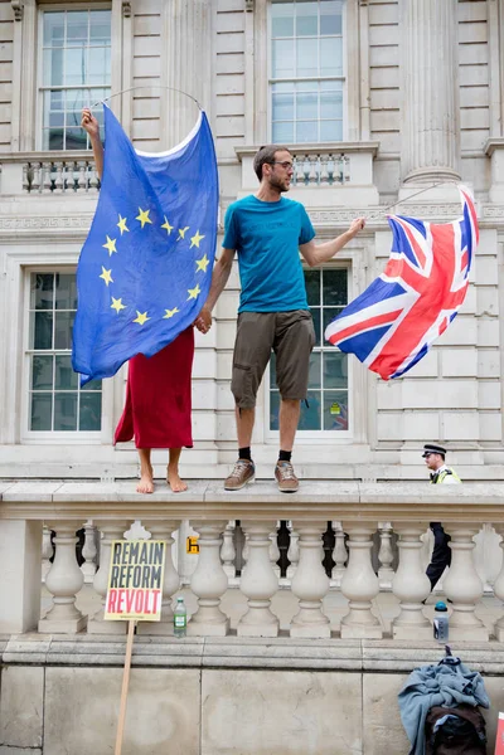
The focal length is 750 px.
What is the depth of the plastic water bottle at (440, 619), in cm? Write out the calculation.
Edge pixels: (441, 600), (441, 642)
True span ≈ 21.1 cm
Span in the image = 642 - 600 = 42 px
Depth = focal length · true span / span in the image = 750 · 21.1 / 42 = 376.8 cm
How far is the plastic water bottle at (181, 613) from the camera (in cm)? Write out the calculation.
Edge pixels: (180, 596), (180, 636)
True span ≈ 20.2 cm
Span in the image = 636 - 596 = 40 px
Depth = focal length · true span / span in the image = 750 · 20.2 / 40 = 378.8 cm
